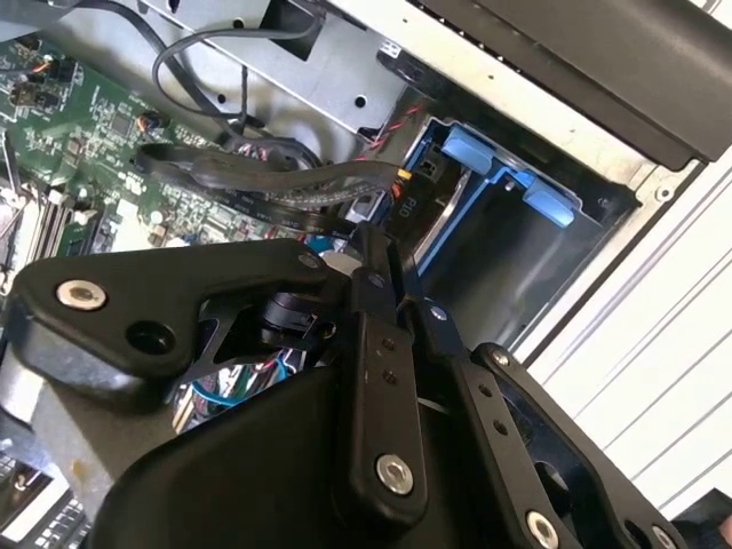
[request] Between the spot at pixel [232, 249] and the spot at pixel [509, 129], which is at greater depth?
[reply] The spot at pixel [509, 129] lies farther out.
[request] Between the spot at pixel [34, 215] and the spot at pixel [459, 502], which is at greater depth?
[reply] The spot at pixel [34, 215] lies farther out.
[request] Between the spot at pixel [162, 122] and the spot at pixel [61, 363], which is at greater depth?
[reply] The spot at pixel [162, 122] lies farther out.
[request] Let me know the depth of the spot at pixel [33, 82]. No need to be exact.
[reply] Around 29 centimetres.
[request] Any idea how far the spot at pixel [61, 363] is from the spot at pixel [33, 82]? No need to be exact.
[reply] Approximately 31 centimetres.
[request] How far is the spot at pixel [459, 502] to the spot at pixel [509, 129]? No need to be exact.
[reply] Roughly 11 centimetres in a straight line.
